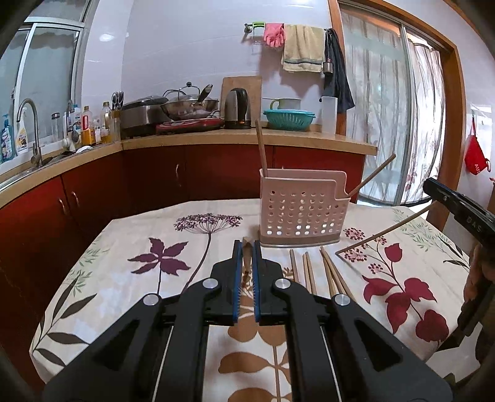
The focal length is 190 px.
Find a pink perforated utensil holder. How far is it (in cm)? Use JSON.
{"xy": [305, 205], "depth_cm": 34.0}
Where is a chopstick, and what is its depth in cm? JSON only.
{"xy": [291, 251], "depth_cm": 36.2}
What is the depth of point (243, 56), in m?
1.00
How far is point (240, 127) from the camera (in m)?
0.94
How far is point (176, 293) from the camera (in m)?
0.26
